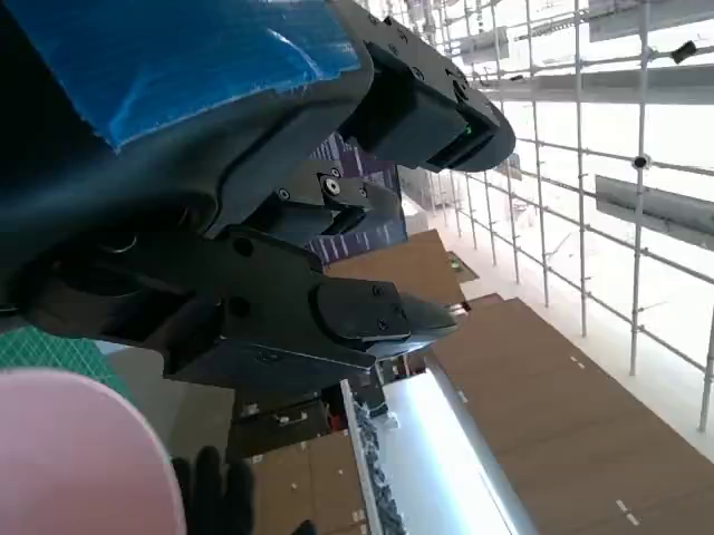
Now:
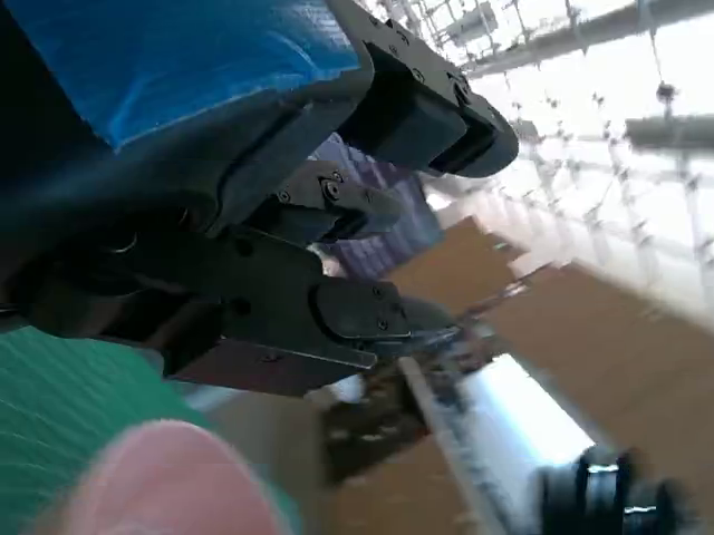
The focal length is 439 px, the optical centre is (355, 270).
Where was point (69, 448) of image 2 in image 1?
out of view
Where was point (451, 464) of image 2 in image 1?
[357, 462]
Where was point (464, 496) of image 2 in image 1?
[363, 495]
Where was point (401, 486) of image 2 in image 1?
[303, 473]
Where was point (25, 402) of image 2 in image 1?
out of view
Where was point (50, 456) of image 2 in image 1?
out of view
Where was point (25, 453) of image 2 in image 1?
out of view
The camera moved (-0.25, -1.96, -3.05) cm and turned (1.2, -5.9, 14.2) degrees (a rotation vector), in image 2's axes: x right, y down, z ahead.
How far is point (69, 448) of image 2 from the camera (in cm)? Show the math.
Match in image 1: out of view, so can't triangulate
Depth by eye ≈ 30.1 cm
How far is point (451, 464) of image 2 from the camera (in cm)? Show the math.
Match in image 1: (357, 462)
Lens distortion: small
Without the rotation = (357, 462) rotated by (-1.2, 5.9, -14.2) degrees = (452, 463)
Shift in x = 452 - 451 = 1 px, too small to triangulate
Depth by eye ≈ 232.5 cm
